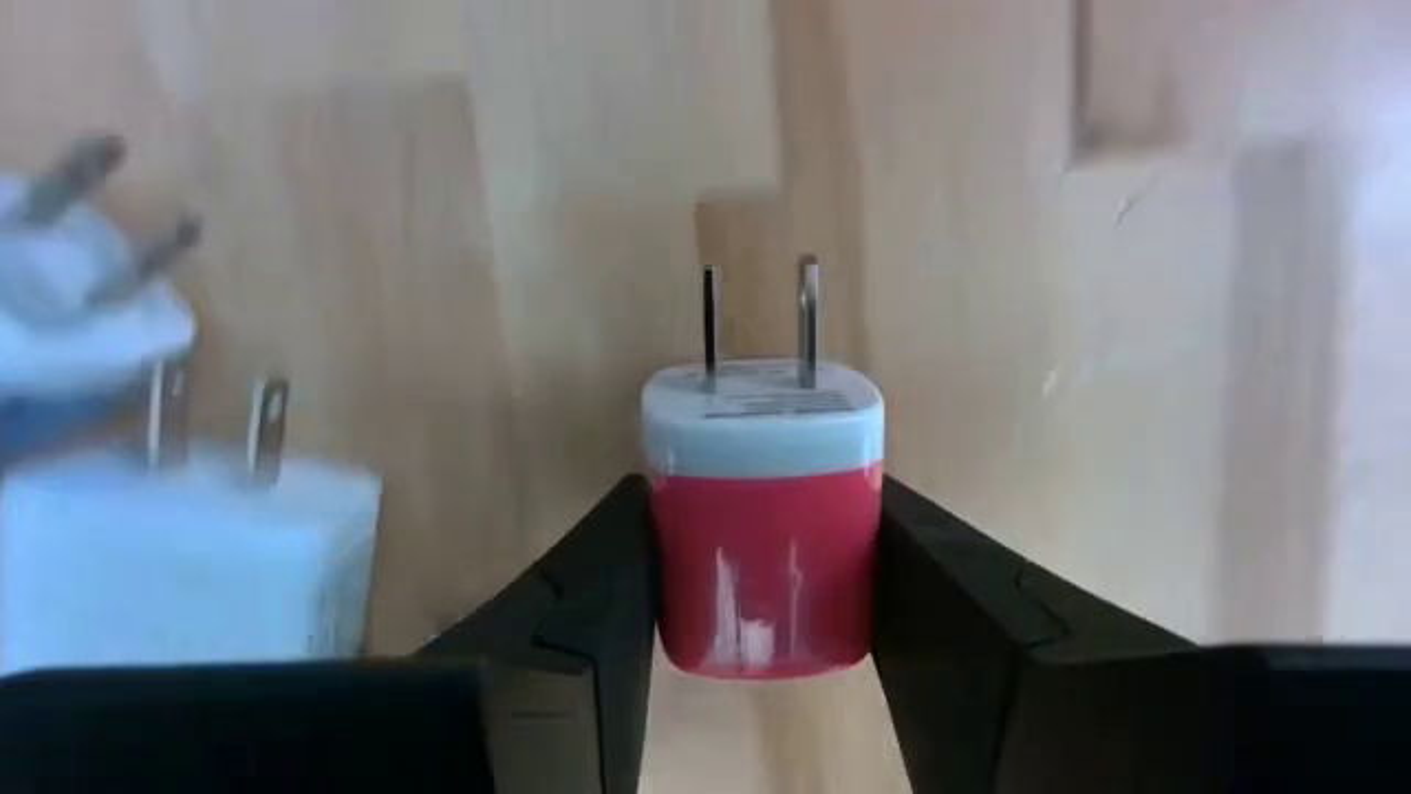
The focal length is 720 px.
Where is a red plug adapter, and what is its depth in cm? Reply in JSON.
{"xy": [761, 428], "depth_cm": 8.2}
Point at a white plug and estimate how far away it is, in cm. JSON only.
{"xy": [188, 550], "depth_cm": 8.9}
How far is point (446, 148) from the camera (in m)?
0.106
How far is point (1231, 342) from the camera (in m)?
0.114
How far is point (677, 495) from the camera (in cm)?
8.5
